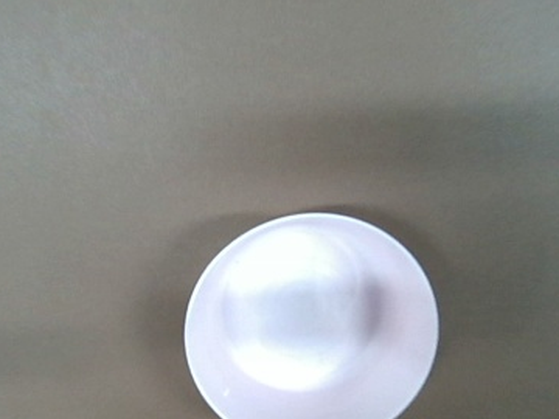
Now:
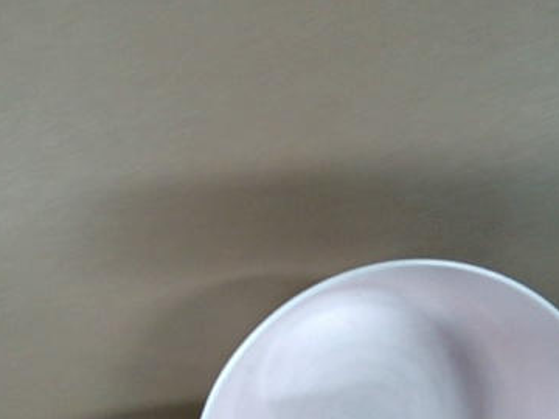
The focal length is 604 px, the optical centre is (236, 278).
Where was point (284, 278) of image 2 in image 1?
[282, 198]
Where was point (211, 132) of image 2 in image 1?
[244, 103]
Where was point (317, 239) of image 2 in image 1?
[305, 175]
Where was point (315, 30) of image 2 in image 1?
[315, 41]
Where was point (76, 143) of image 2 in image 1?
[160, 104]
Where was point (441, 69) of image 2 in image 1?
[394, 71]
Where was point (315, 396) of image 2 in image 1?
[296, 273]
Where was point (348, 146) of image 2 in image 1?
[330, 118]
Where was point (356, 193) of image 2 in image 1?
[332, 148]
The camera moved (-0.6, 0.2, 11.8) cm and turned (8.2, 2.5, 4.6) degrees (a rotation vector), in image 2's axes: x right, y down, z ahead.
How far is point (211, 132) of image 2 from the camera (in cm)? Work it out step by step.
In image 1: (244, 103)
Lens distortion: small
With the camera's turn undone = (244, 103) rotated by (-8.2, -2.5, -4.6) degrees = (208, 194)
Shift in y = 194 - 132 = 62 px
Pixels from centre = 194 - 278 = -84 px
Depth = (focal length * move down - pixels from centre * move ahead) / shift = (604 * 0.2 - (-84) * 11.8) / 62 = (120.8 - (-991.2)) / 62 = 1112 / 62 = 17.9 cm
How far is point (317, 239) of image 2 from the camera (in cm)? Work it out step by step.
In image 1: (305, 175)
Lens distortion: small
With the camera's turn undone = (305, 175) rotated by (-8.2, -2.5, -4.6) degrees = (273, 259)
Shift in x = 273 - 317 = -44 px
Pixels from centre = 273 - 236 = 37 px
Depth = (focal length * move right - pixels from centre * move ahead) / shift = (604 * (-0.6) - 37 * 11.8) / (-44) = (-362.4 - 436.6) / (-44) = -799 / (-44) = 18.2 cm
